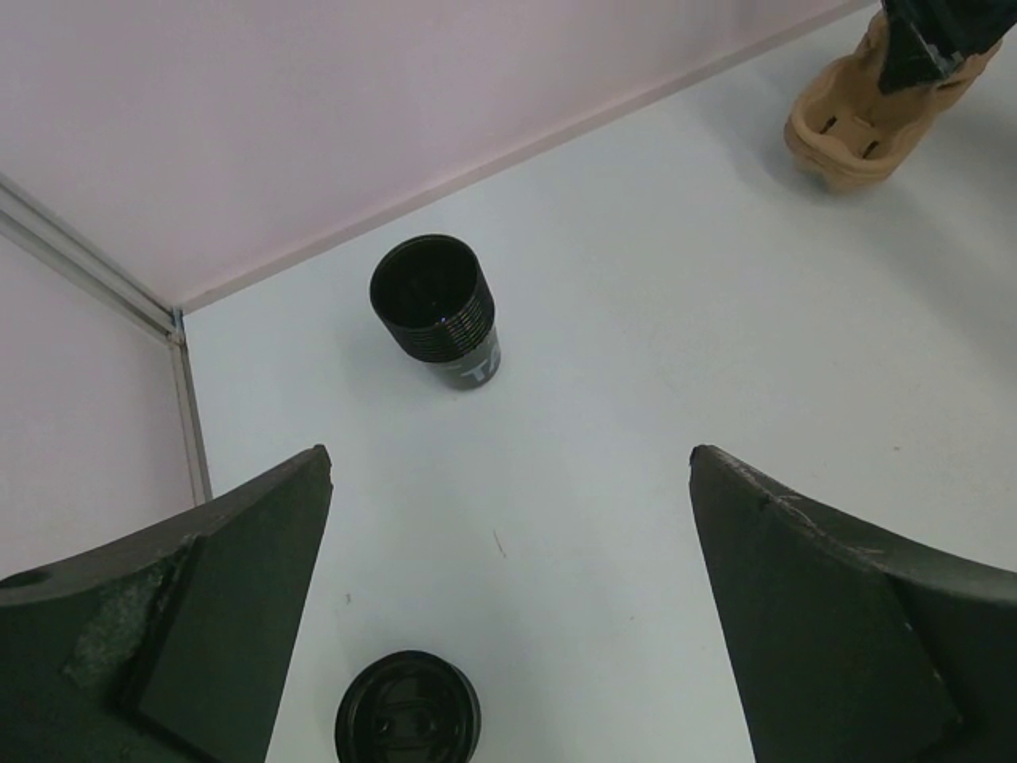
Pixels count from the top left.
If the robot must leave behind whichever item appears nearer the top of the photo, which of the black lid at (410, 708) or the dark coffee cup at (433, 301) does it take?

the black lid

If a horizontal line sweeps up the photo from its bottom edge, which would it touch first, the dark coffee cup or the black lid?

the black lid

